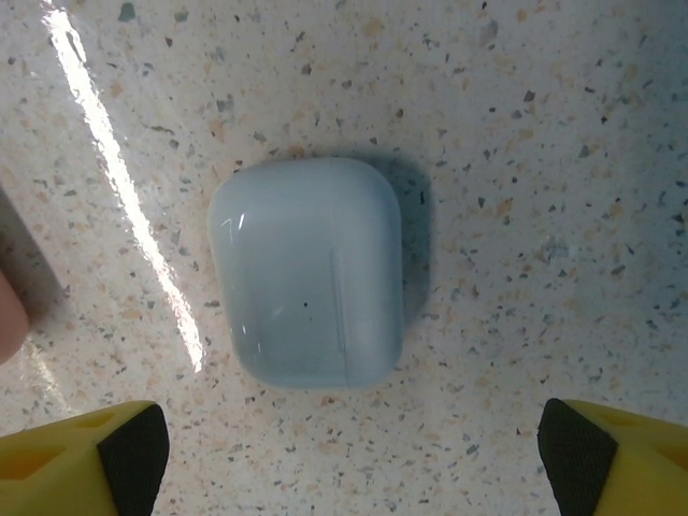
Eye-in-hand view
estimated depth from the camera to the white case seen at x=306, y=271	9.3 cm
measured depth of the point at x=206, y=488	15.0 cm
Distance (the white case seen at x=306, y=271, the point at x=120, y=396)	8.6 cm
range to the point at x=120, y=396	13.3 cm
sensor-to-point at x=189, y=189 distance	10.6 cm
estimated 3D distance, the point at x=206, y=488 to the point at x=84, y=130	12.4 cm
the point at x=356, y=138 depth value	10.1 cm
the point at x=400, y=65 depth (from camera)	9.4 cm
